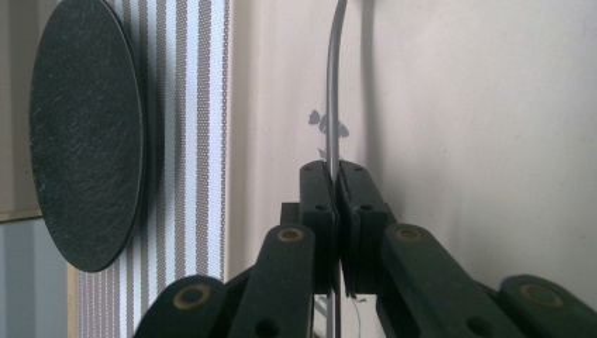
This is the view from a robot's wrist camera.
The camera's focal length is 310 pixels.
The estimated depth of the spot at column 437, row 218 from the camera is 105 millimeters.
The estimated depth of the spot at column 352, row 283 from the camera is 75 millimeters.
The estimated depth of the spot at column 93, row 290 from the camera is 282 millimeters.
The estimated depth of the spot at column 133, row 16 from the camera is 218 millimeters.
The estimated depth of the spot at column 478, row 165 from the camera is 98 millimeters.
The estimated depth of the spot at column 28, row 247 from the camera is 1056 millimeters.
